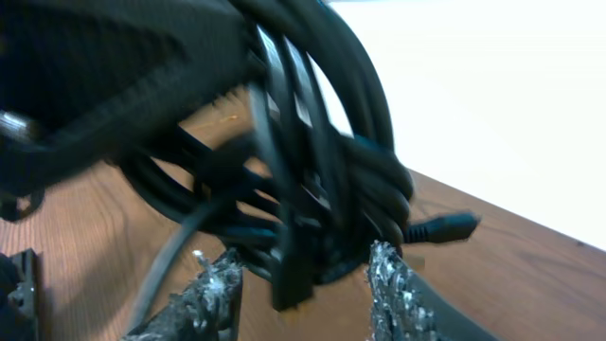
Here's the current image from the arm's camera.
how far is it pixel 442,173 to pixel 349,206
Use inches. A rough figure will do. ~27 inches
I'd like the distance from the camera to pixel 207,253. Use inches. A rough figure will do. ~21 inches
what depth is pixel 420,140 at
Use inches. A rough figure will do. ~28 inches
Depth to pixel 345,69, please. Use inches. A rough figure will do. ~3 inches
